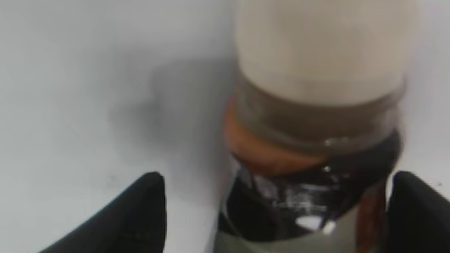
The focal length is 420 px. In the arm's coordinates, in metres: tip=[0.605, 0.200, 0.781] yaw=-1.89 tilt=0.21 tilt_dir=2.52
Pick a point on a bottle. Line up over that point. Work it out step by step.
Bottle: pixel (322, 176)
Spot straight below the gripper: (279, 170)
Offset right in the image ~ 0.009 m
Offset up in the image ~ 0.042 m
Image right, in the arm's axes = (cos(yaw), sin(yaw)) = (cos(-1.89), sin(-1.89)) = (-0.314, -0.949)
Image up, in the arm's axes = (-sin(yaw), cos(yaw)) = (0.949, -0.314)
Move = offset right * image right + offset up * image up = 0.009 * (-0.314, -0.949) + 0.042 * (0.949, -0.314) = (0.037, -0.022) m
Target = tip + move = (0.605, 0.200) + (0.037, -0.022) = (0.642, 0.178) m
Distance to move = sqrt(0.037**2 + (-0.022)**2) = 0.043 m
Already lined up (within 0.02 m)? 0.043 >= 0.02, so no
